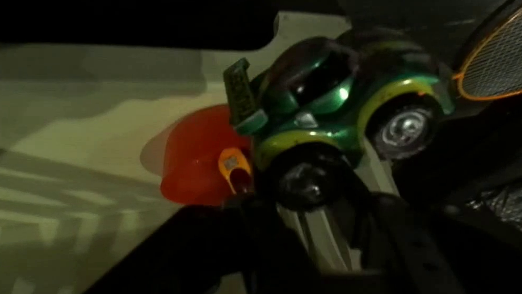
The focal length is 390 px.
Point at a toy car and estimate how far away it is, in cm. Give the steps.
Pixel: (356, 85)
Edges: (252, 140), (445, 81)
Size in the image = √((445 - 252)² + (140 - 81)²) = 202 px
True size ≈ 7.1 cm
Distance = focal length · true size / size in the image = 390 · 7.1 / 202 = 13.7 cm
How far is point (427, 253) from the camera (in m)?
0.093
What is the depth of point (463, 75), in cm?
51.9
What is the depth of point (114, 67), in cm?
27.6
